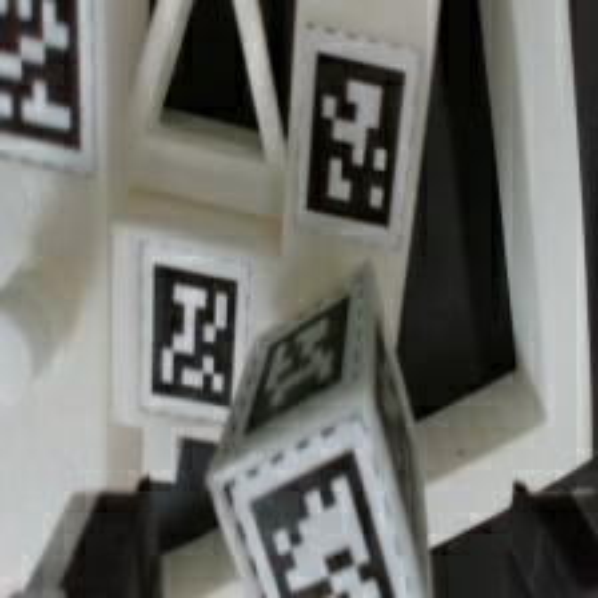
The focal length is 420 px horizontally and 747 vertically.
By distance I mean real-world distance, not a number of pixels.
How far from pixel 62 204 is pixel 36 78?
16mm

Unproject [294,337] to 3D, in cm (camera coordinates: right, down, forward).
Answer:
(-0.2, 0.5, 9.3)

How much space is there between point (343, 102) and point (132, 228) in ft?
0.175

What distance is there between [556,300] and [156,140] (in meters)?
0.165

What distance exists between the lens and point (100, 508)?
0.239 feet

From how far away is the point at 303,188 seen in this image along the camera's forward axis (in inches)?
3.99

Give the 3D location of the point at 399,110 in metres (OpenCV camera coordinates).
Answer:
(0.022, -0.024, 0.098)

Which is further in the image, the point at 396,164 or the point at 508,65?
the point at 508,65

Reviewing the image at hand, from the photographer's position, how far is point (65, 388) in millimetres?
110

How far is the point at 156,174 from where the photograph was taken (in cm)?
10.8

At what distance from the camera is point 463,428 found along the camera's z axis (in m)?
0.211

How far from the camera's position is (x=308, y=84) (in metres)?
0.097

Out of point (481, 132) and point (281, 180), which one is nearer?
point (281, 180)

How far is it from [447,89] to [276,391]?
144mm

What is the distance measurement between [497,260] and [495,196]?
19 mm

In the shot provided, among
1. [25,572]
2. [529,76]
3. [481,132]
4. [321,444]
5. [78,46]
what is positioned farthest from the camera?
[481,132]

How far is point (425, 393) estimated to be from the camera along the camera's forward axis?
0.222 m

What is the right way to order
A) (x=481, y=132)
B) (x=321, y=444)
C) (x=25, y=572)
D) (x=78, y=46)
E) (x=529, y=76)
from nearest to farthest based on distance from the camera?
(x=321, y=444) → (x=78, y=46) → (x=25, y=572) → (x=529, y=76) → (x=481, y=132)

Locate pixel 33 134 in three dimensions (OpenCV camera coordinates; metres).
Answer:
(-0.062, -0.021, 0.097)

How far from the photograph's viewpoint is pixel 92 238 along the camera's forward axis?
0.335 feet

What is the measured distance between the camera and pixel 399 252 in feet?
0.341

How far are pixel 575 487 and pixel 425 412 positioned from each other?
0.298 ft
